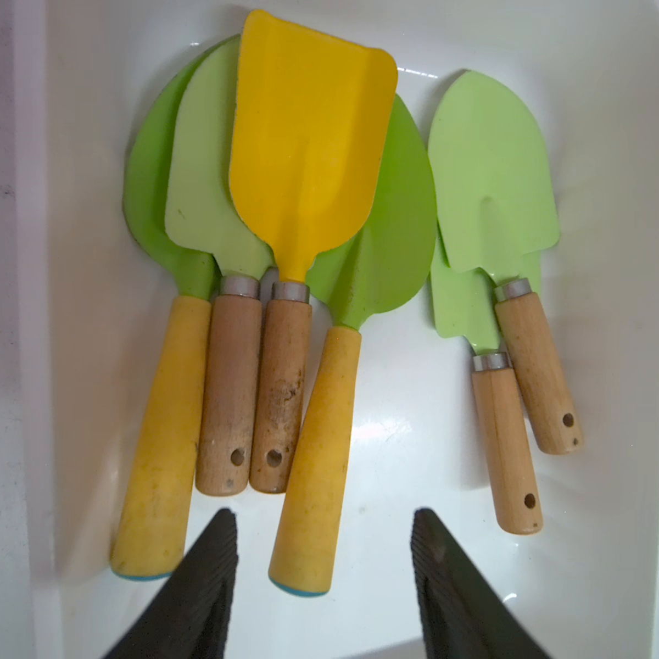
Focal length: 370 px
From the camera's view, the wooden handle at pixel (x=498, y=408) is not on which side of the thicker yellow handle at pixel (x=308, y=529): left or right?
[A] left
[B] right
Answer: A
Laying a cloth over one half of the frame, right or left, which half leaves the wooden handle at pixel (x=498, y=408) uncovered?
[A] left
[B] right
Answer: A
Moving your eyes upward from the bottom of the picture, which do you hit first: the thicker yellow handle at pixel (x=308, y=529) or the wooden handle at pixel (x=498, y=408)?
[A] the thicker yellow handle
[B] the wooden handle
Answer: A
